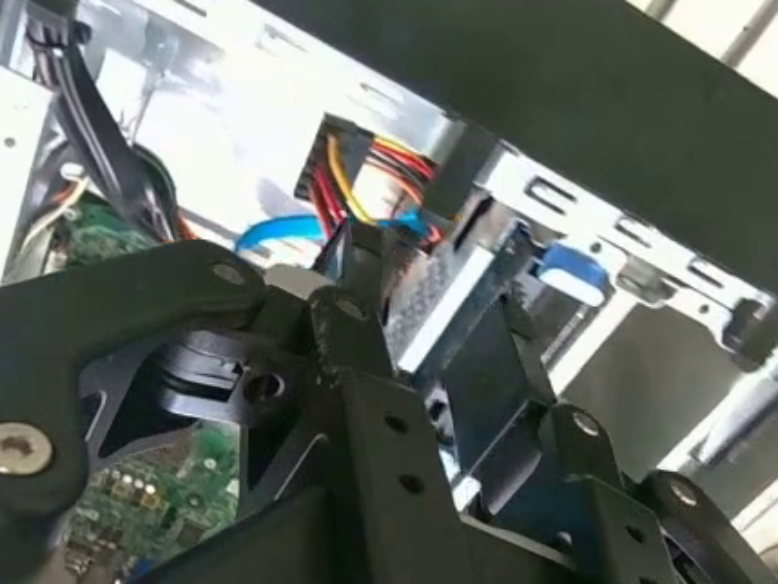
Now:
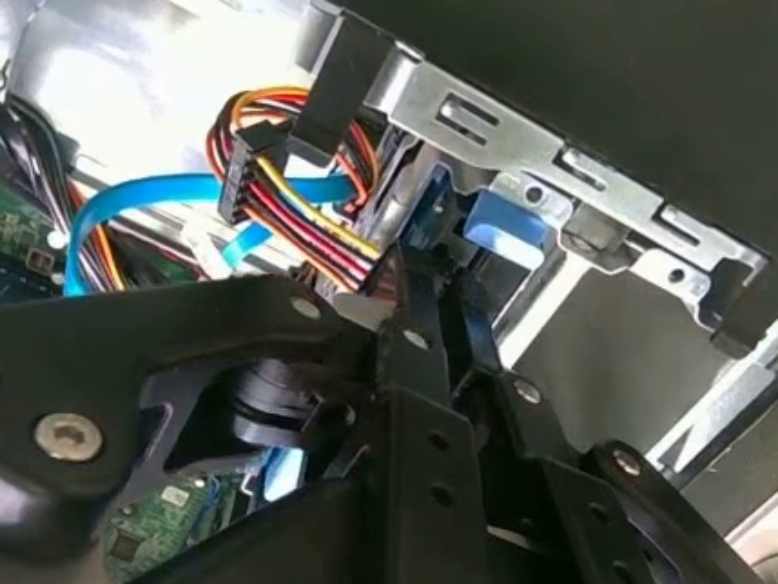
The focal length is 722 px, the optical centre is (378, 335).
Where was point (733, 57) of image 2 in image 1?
[750, 157]
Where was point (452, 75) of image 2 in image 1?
[540, 164]
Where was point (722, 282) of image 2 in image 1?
[740, 315]
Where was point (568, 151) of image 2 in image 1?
[625, 219]
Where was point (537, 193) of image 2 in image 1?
[598, 246]
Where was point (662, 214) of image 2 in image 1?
[694, 265]
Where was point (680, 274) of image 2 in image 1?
[707, 308]
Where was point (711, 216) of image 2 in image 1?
[731, 267]
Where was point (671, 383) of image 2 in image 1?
[696, 391]
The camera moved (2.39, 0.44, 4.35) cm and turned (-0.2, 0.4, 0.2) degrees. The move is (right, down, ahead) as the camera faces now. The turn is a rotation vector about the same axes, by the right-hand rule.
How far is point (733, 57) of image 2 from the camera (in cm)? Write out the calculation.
Match in image 1: (750, 157)
Lens distortion: small
Corrected for the turn = (750, 157) rotated by (0.2, -0.4, -0.2) degrees = (743, 154)
Disparity in y = 154 − 57 = 97 px
Pixels from centre = 154 − 335 = -181 px
Depth = (focal length × move down − pixels from centre × move ahead) ÷ disparity = (722 × 0.44 − (-181) × 4.35) ÷ 97 = (317.68 − (-787.35)) ÷ 97 = 1105.03 ÷ 97 = 11.4 cm
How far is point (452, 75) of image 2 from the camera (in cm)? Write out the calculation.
Match in image 1: (540, 164)
Lens distortion: small
Corrected for the turn = (540, 164) rotated by (0.2, -0.4, -0.2) degrees = (534, 161)
Disparity in y = 161 − 75 = 86 px
Pixels from centre = 161 − 335 = -174 px
Depth = (focal length × move down − pixels from centre × move ahead) ÷ disparity = (722 × 0.44 − (-174) × 4.35) ÷ 86 = (317.68 − (-756.9)) ÷ 86 = 1074.58 ÷ 86 = 12.5 cm
